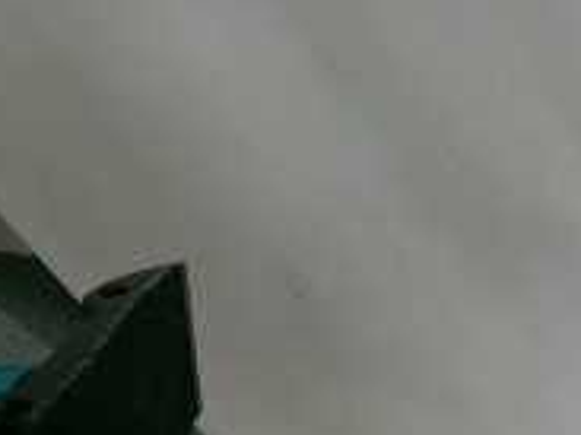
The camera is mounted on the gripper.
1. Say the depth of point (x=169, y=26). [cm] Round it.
approx. 12cm
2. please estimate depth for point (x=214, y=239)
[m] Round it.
approx. 0.13m
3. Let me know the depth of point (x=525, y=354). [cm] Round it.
approx. 14cm
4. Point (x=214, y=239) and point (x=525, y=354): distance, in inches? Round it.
approx. 3in
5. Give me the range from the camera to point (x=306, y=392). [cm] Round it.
approx. 14cm
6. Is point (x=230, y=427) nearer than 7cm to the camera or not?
no
